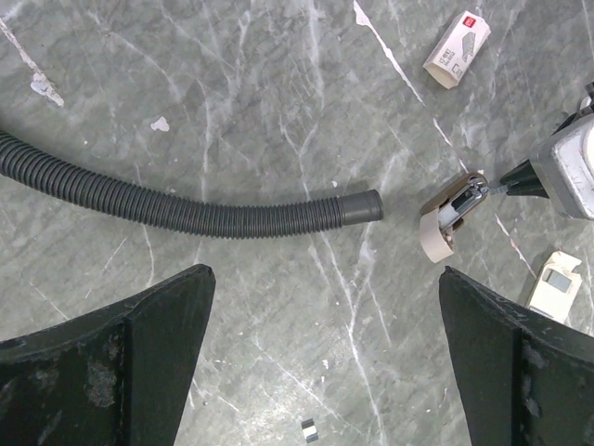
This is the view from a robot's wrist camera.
The gap between the jaw tips and the black corrugated hose at pixel 74,185 is about twenty-one centimetres.
In the photo, the small labelled box at pixel 446,64 is found to the right of the gripper.
For the fingertips to be even with the small labelled box at pixel 446,64, the arm must advance twenty-two centimetres.
